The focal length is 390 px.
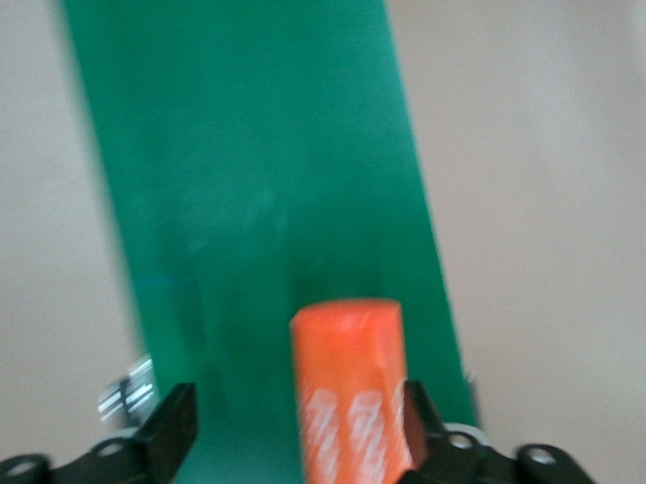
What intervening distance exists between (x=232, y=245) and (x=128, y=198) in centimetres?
4.8

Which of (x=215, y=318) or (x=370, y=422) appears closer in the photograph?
(x=370, y=422)

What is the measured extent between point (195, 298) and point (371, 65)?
0.458 ft

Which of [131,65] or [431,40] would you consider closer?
[131,65]

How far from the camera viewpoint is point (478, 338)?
0.281 metres

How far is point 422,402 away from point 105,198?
0.150m

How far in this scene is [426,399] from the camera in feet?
0.441

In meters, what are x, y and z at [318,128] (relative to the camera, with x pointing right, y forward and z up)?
(-0.004, 0.185, 0.056)

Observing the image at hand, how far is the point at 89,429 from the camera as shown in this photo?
8.79 inches

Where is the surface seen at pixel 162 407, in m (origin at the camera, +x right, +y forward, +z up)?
(-0.055, 0.131, -0.054)

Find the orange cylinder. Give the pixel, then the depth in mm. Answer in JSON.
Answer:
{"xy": [347, 403], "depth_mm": 151}

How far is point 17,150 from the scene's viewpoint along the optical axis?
21.9 cm

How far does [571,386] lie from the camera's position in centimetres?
29.8

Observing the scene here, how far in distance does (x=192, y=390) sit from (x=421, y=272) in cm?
11.6

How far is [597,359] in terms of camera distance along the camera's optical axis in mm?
304

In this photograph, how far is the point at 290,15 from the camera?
184 millimetres

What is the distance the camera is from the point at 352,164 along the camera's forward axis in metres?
0.188

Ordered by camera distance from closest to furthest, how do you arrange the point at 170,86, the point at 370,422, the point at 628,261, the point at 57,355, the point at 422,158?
the point at 370,422, the point at 170,86, the point at 57,355, the point at 422,158, the point at 628,261
